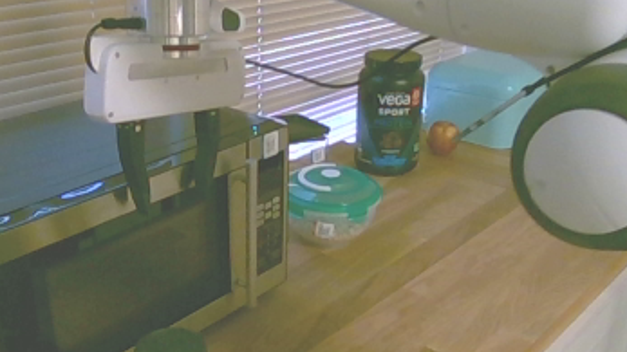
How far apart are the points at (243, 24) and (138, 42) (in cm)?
13.4
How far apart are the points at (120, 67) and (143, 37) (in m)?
0.050
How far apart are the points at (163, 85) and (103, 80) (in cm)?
7.2
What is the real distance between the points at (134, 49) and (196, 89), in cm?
9.3
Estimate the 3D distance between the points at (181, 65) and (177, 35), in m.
0.046
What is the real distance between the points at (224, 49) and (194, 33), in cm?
7.3
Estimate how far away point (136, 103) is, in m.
0.697
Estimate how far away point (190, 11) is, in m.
0.694
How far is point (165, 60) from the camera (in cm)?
71.8
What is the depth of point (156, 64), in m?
0.710
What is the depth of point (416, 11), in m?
0.487
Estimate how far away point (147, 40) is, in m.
0.693
